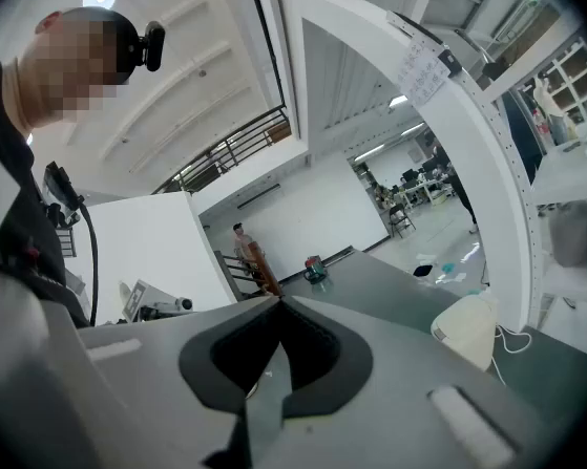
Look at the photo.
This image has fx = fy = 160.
Between the surface at column 231, row 110 and the surface at column 234, row 270, the distance is 5.62 m.
From the viewpoint of this photo, the surface at column 265, row 208 is 4.07 m away.
Seen from the camera, the surface at column 231, row 110 lies further off than the surface at column 377, row 216 by about 0.63 m.
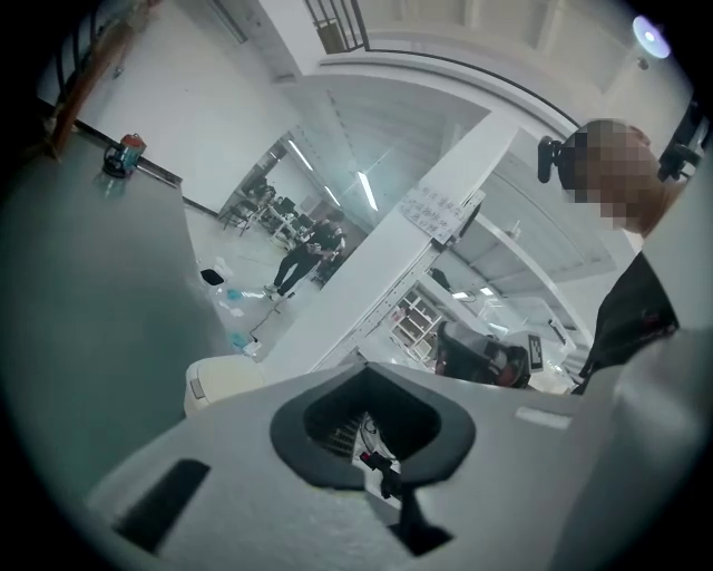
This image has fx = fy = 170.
Between the surface at column 510, row 317 and the surface at column 457, row 229, the distance is 0.61 m.
From the viewpoint of this photo, the surface at column 261, row 270 is 2.84 m away.
Seen from the camera, the surface at column 351, row 143 lies further off than the surface at column 510, row 317 by about 1.89 m.
